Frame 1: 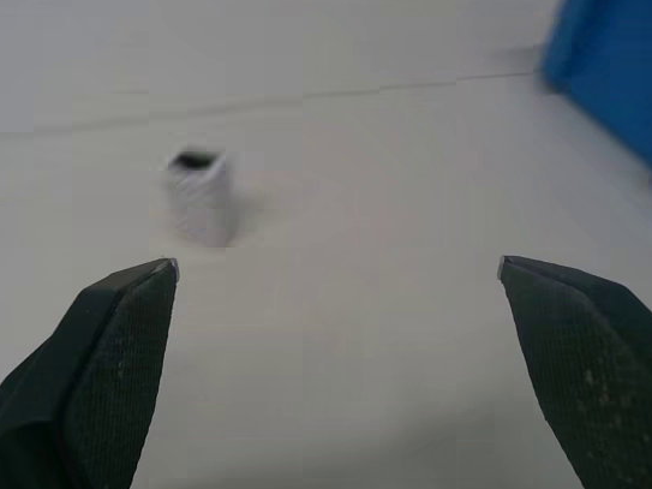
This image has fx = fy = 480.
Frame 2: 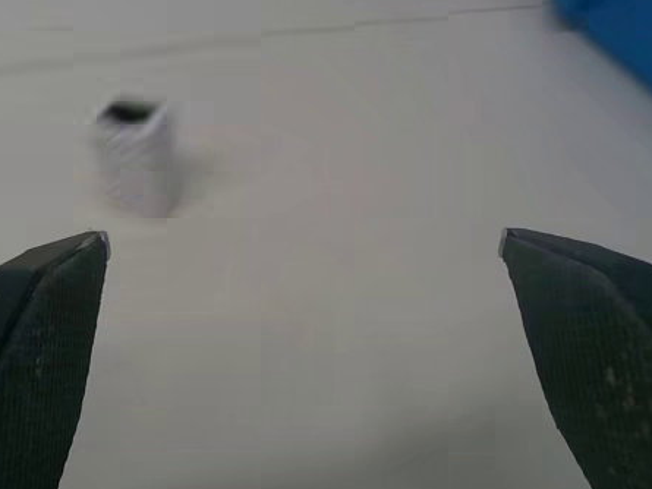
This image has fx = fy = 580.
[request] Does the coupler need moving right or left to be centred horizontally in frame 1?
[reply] right
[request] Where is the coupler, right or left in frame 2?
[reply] left
